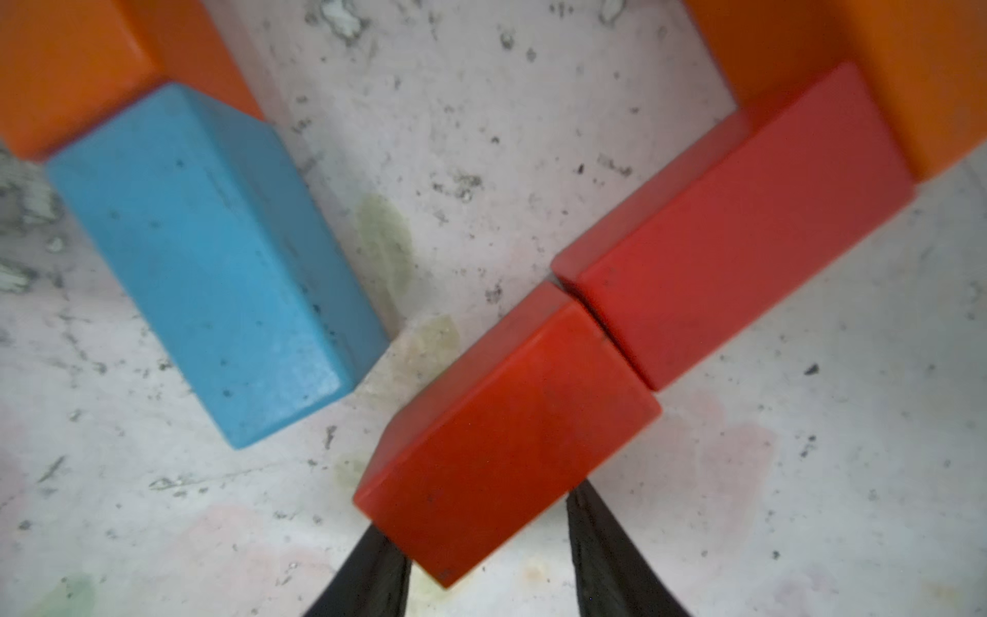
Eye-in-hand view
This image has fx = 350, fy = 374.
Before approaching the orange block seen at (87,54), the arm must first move 6 cm left and 10 cm up.
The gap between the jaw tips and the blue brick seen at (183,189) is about 9 cm.
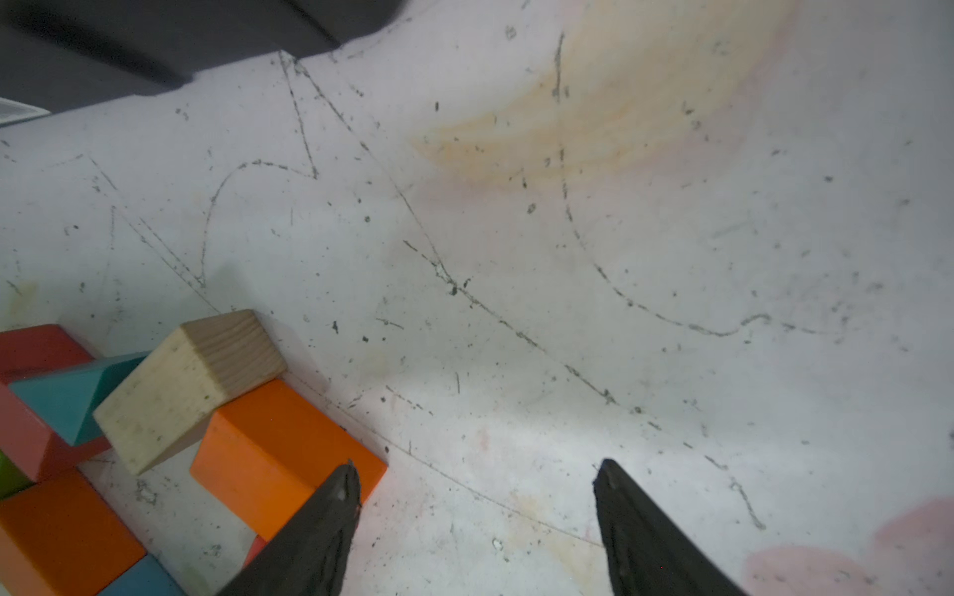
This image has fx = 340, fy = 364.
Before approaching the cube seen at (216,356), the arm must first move 9 cm left and 2 cm up.
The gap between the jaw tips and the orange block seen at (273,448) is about 7 cm.
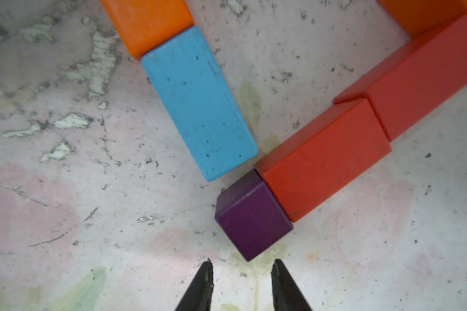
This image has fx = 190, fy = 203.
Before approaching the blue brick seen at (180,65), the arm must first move 3 cm left and 9 cm up.
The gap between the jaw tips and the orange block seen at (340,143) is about 8 cm.
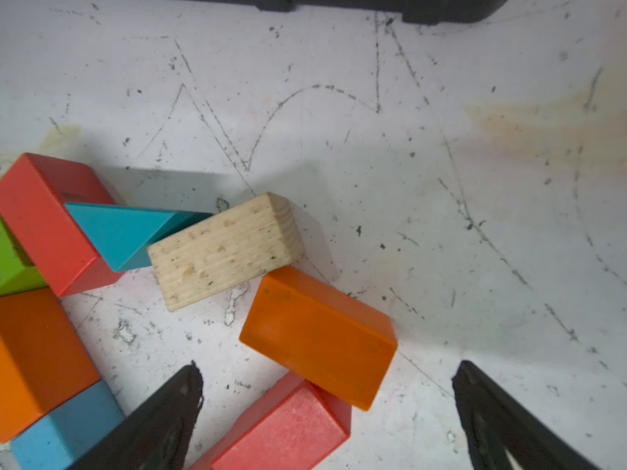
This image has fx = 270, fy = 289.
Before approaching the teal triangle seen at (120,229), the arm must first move 9 cm left and 3 cm up.
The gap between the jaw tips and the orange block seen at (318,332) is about 2 cm.
